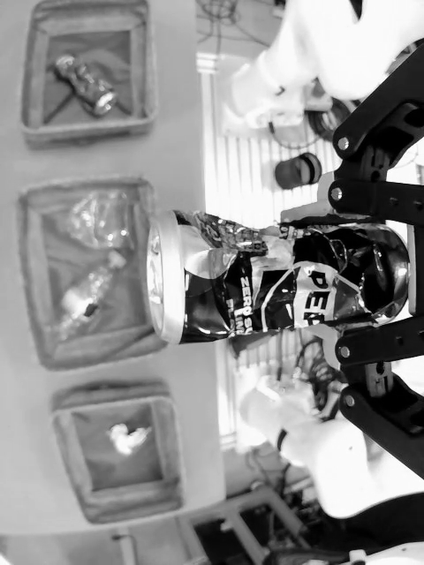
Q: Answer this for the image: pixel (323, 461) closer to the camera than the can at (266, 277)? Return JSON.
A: {"answer": false}
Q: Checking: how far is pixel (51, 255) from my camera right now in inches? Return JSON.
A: {"answer_in": 19.0}
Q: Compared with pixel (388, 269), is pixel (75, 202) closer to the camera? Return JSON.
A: {"answer": false}
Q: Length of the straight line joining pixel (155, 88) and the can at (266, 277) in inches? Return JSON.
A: {"answer_in": 18.6}
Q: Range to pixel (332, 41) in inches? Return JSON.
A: {"answer_in": 15.2}
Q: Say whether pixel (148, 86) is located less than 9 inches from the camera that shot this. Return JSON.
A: {"answer": false}
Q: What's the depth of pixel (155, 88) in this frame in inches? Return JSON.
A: {"answer_in": 17.4}
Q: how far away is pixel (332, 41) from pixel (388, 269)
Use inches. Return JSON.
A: {"answer_in": 18.7}
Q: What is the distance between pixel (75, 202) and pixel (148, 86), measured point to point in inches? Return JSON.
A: {"answer_in": 8.9}
